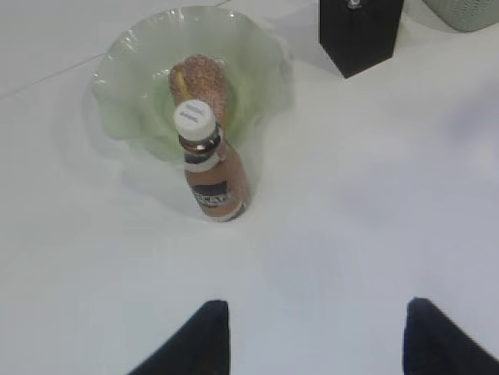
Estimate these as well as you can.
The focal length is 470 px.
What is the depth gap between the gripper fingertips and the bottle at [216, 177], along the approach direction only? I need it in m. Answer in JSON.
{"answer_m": 0.325}
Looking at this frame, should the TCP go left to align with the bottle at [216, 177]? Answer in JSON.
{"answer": true}
